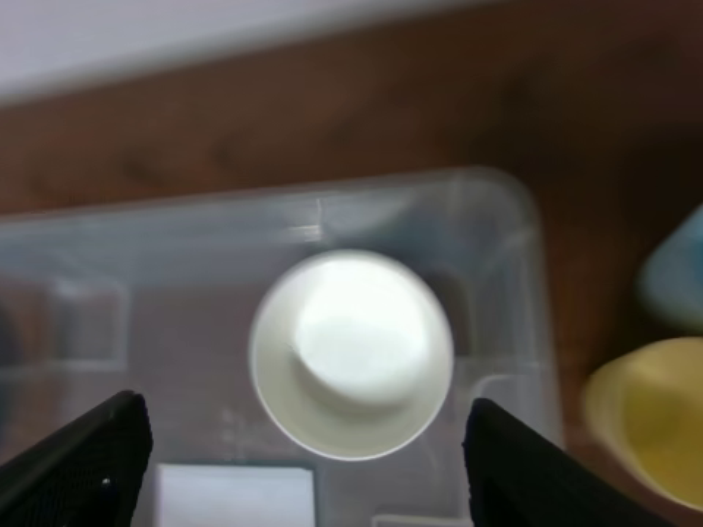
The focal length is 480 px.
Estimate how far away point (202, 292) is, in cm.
40.2
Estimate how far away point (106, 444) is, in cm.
7.8
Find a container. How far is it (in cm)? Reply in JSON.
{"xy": [62, 308], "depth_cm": 44.2}
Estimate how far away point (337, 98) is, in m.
0.418
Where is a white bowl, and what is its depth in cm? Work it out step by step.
Location: (352, 350)
Edges: (277, 281), (424, 428)
Size in pixels = √((424 − 277)² + (428 − 281)²) = 208 px
True size ≈ 12.7 cm
Distance = focal length × true size / size in pixels = 480 × 12.7 / 208 = 29.3 cm
